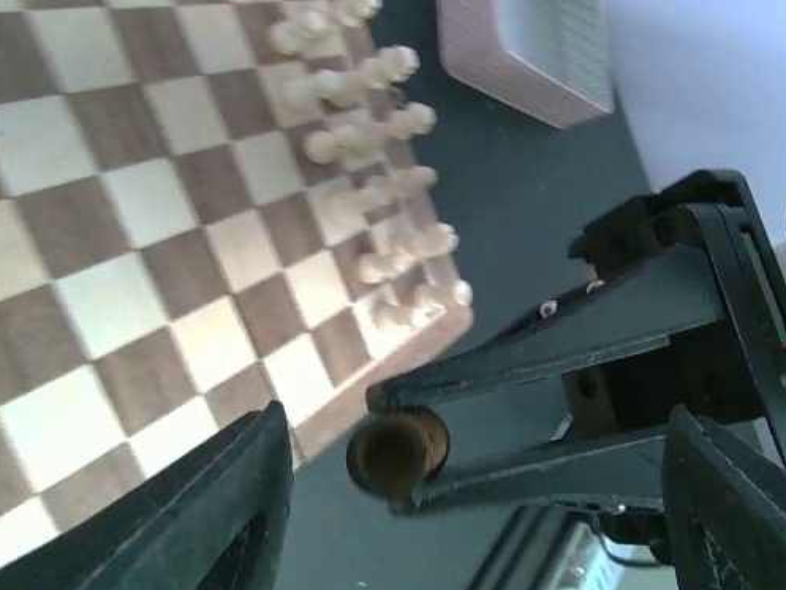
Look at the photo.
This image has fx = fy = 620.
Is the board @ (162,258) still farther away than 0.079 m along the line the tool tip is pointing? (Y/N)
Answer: Y
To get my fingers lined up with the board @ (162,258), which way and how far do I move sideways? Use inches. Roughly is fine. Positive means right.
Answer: -5
